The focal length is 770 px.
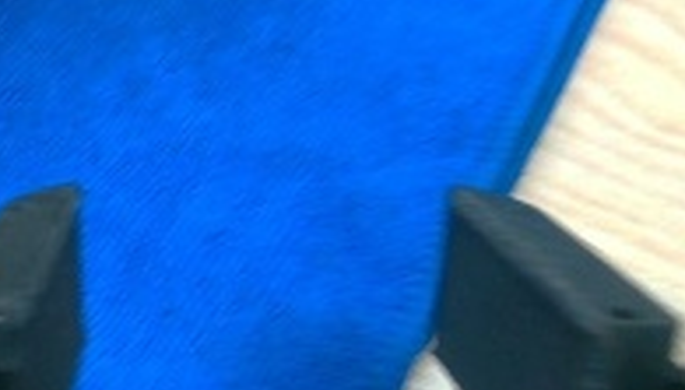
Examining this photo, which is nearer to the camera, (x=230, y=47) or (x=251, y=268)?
(x=251, y=268)

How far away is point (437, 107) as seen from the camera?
0.579ft

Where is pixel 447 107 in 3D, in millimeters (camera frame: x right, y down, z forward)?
(22, -19, 176)

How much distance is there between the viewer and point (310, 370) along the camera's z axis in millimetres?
143

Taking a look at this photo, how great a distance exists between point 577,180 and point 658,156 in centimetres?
1.8

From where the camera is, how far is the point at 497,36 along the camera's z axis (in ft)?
0.618

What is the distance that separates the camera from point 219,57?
0.187 metres

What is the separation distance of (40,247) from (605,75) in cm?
14.4

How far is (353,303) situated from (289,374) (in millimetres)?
18

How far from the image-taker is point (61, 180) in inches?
6.52

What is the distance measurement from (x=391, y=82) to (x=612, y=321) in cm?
11.5

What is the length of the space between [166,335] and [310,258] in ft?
0.107

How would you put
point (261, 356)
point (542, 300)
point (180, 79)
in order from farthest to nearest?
point (180, 79) → point (261, 356) → point (542, 300)

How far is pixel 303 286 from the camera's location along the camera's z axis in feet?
0.500

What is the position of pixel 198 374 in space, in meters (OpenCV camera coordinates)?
(-0.027, 0.034, 0.142)

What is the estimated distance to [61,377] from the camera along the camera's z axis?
0.080m

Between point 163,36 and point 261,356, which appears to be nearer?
point 261,356

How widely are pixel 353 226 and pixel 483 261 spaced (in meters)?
0.069

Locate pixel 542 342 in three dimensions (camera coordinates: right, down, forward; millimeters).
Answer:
(19, 15, 81)

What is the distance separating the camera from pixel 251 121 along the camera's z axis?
17.5 centimetres

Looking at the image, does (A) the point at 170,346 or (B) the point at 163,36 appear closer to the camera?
(A) the point at 170,346

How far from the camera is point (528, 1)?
195mm

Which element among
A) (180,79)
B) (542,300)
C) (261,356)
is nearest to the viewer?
(542,300)
